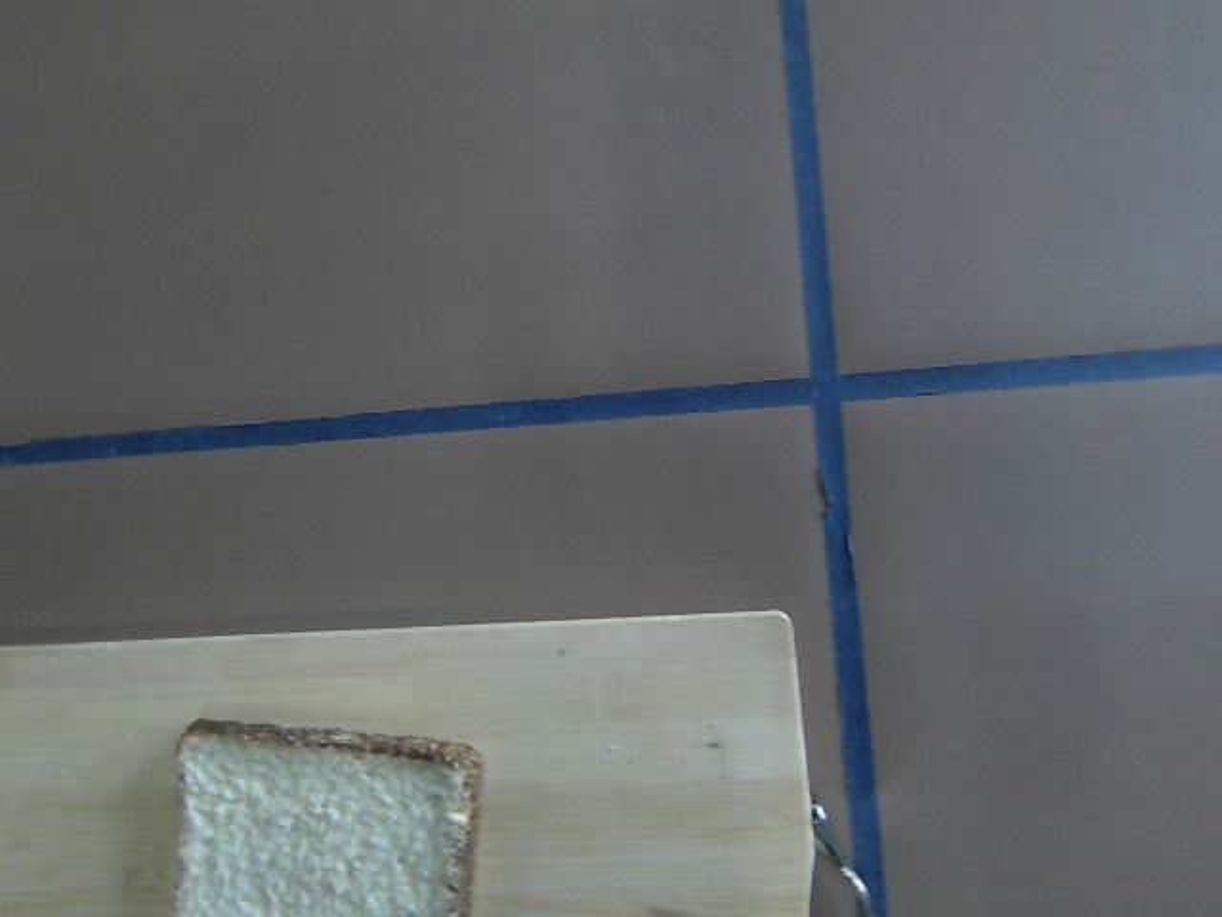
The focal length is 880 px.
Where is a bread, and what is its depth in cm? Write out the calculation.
Position in the image: (319, 822)
Edge pixels: (183, 818), (473, 822)
Apparent size = √((473 − 183)² + (822 − 818)²) = 290 px
True size ≈ 11.1 cm
Depth = focal length × true size / apparent size = 880 × 11.1 / 290 = 33.7 cm
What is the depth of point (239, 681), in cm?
33.4
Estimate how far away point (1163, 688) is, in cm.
30.2
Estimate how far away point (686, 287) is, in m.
0.34
